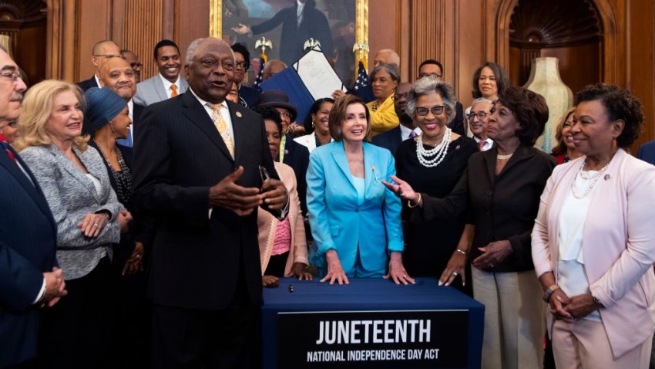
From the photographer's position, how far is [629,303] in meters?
2.64

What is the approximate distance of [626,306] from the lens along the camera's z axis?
264 centimetres

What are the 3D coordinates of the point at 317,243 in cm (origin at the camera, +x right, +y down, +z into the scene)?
(-5, 31, 353)

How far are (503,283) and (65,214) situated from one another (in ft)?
6.60

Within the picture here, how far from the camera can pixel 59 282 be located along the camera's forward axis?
7.68 feet

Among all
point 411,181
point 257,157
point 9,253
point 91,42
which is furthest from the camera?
point 91,42

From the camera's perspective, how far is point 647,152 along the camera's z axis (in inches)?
139

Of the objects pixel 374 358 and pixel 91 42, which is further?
pixel 91 42

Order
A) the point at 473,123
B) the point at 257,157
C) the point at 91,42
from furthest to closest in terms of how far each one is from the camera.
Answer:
the point at 91,42 > the point at 473,123 > the point at 257,157

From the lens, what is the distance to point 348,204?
11.8ft

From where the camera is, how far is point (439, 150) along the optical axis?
3.76 metres

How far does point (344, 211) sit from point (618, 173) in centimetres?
142

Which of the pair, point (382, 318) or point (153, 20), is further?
point (153, 20)

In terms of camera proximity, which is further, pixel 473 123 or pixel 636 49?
pixel 636 49

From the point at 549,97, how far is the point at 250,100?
367cm

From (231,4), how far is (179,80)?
6.52 ft

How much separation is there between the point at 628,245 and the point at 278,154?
7.27 feet

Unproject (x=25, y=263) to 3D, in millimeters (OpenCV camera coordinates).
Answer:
(-968, 253, 2156)

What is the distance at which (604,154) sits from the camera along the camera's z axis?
2770 millimetres

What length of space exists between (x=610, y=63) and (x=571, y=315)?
231 inches

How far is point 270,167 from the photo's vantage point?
9.51ft

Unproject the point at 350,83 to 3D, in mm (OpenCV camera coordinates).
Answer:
(244, -1079, 7211)

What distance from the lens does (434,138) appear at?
12.5ft
